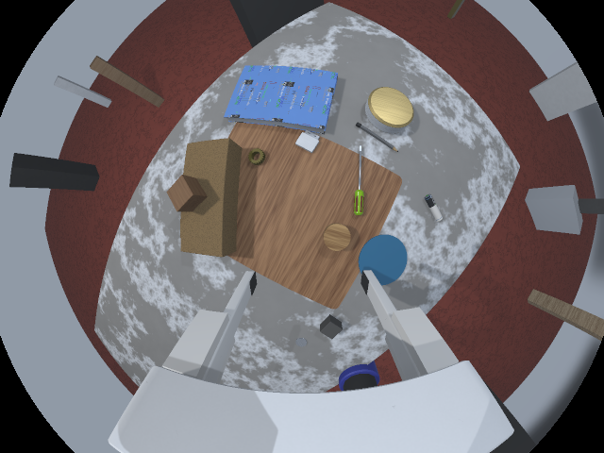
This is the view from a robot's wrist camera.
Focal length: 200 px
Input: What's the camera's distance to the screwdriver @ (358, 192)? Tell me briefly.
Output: Estimated at 30.5 cm.
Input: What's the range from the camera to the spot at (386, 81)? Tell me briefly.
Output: Close to 29.8 cm.
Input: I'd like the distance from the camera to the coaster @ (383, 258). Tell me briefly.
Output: Depth: 31.8 cm.
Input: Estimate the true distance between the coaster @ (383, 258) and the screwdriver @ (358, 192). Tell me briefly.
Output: About 11.9 cm, straight-line.
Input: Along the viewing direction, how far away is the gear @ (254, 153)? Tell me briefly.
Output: Depth: 32.4 cm.
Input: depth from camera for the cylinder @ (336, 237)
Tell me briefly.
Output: It's 30.1 cm away.
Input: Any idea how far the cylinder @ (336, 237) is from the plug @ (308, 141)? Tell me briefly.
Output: approx 16.6 cm
